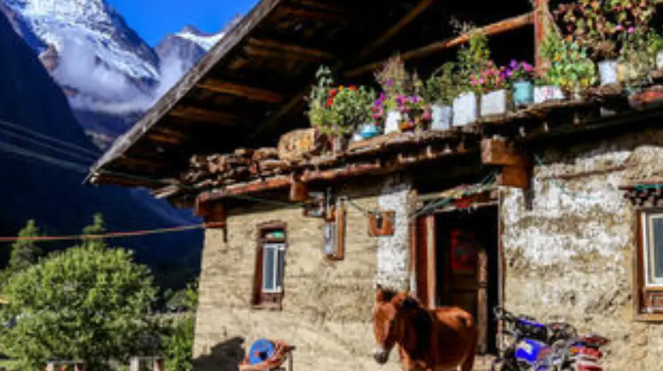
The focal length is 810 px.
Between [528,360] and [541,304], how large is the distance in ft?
2.95

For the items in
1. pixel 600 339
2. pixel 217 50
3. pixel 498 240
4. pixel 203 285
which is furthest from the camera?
pixel 203 285

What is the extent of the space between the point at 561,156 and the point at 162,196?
9254mm

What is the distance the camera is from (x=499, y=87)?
31.4 feet

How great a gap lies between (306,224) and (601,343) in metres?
6.05

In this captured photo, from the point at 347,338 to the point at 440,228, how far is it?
213 centimetres

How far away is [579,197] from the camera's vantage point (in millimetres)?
8798

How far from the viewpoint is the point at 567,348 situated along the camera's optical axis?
7.87m

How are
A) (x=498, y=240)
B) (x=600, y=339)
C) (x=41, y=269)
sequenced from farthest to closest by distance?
1. (x=41, y=269)
2. (x=498, y=240)
3. (x=600, y=339)

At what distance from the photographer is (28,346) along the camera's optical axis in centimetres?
3241

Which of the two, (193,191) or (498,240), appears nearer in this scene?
(498,240)

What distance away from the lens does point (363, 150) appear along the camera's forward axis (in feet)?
36.0

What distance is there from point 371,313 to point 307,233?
7.11ft

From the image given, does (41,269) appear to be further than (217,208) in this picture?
Yes

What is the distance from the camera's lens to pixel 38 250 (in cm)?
7701

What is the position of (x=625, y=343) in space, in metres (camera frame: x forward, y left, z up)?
(8.08, -3.00, -1.62)

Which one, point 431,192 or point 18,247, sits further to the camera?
point 18,247

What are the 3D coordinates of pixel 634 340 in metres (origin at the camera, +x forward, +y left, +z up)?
(8.00, -3.06, -1.57)

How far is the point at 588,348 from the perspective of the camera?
7.79 m

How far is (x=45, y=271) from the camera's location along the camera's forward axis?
33271mm

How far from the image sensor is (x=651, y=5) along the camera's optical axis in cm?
851

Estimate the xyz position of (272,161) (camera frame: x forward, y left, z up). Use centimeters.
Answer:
(1294, 93, 38)

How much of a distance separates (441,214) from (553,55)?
3171 mm
